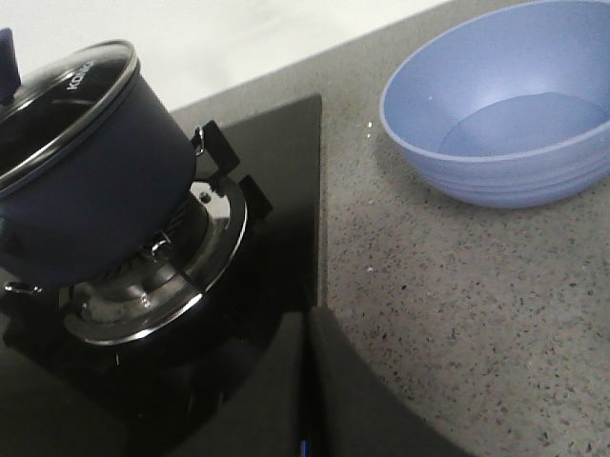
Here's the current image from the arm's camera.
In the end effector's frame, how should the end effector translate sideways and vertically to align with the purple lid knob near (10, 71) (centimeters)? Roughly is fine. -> It's 18 centimeters left and 5 centimeters up.
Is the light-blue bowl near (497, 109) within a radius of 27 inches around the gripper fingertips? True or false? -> true
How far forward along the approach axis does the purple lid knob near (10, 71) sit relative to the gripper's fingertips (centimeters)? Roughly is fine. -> 21 centimeters or so.
